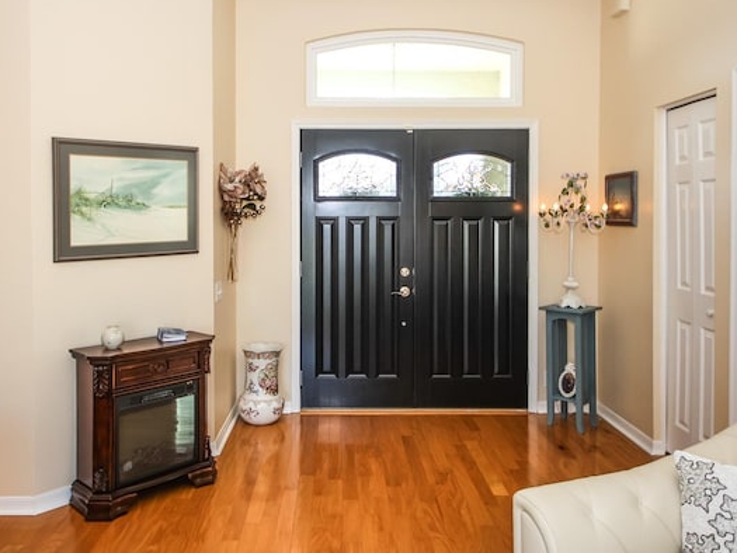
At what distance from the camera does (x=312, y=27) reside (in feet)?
15.6

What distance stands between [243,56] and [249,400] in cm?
246

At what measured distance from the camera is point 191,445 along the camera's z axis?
3.50 meters

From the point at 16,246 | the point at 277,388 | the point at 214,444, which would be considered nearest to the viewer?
the point at 16,246

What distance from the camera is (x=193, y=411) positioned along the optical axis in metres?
3.49

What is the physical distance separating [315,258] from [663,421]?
8.29 ft

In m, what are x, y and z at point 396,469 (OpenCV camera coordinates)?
(0.16, 1.10, 3.80)

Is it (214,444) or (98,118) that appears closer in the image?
(98,118)

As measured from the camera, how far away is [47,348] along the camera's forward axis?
319 centimetres

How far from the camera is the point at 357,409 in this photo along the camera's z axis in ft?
16.3

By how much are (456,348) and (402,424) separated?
2.33 ft

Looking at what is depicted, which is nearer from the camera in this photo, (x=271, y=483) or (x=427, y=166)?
(x=271, y=483)

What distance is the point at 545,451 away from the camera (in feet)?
13.6

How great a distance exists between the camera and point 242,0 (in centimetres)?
471

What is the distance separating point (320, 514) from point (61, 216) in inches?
75.8

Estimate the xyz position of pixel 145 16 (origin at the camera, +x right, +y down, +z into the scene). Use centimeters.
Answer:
(-122, -142, 354)

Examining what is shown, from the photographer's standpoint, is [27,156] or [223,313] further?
[223,313]

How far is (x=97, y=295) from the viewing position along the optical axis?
338 centimetres

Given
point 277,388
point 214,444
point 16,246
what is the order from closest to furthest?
point 16,246 → point 214,444 → point 277,388

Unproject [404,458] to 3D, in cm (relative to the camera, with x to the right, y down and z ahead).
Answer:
(22, 109, 399)

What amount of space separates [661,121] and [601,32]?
114 cm

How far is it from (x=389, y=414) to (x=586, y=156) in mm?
2388

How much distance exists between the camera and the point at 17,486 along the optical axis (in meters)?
3.18
